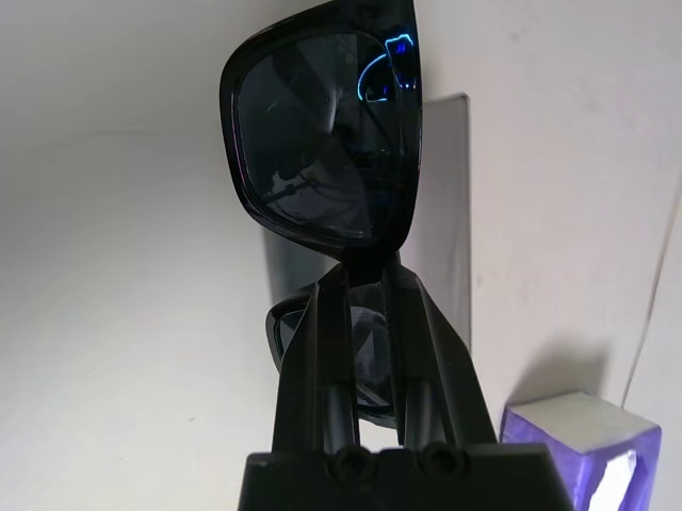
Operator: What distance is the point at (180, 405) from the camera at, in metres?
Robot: Its depth is about 0.206 m.
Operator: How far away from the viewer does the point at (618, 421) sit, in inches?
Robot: 11.4 in or so.
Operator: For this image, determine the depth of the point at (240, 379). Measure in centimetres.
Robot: The camera is 21.6 cm from the point at (240, 379).
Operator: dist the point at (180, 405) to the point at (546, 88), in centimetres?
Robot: The distance is about 26.6 cm.
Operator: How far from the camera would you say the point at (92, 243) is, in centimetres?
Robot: About 17.1 cm.
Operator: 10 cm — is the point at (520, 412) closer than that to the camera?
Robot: No.
